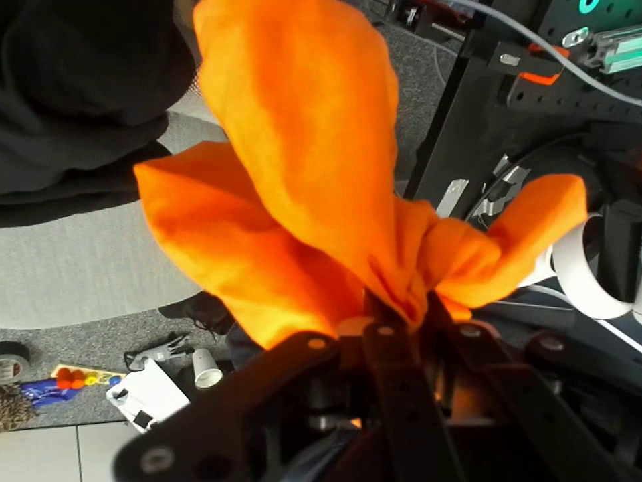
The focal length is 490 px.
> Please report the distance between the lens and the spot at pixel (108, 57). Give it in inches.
10.6 in
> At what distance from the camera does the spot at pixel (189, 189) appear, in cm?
16.1 cm
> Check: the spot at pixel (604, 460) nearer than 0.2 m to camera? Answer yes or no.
Yes
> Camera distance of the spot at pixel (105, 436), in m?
1.575 m
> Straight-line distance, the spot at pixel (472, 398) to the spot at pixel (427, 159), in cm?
33.6 cm
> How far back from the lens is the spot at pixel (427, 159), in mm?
427 mm
